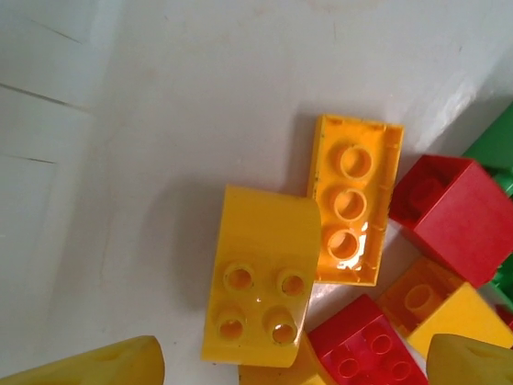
If you swept your eyes down from the top edge of the picture, which of the red brick located at column 375, row 360 or the yellow brick located at column 261, row 276 would you come to first?
The yellow brick.
Where would you grab the red brick located at column 375, row 360, its left or right side, to pull it out toward the nearest side edge of the image?
Right.
On a mirror-reversed display of this view, which side of the yellow brick located at column 261, row 276 would the red brick located at column 375, row 360 show up on, right or left?
Left.
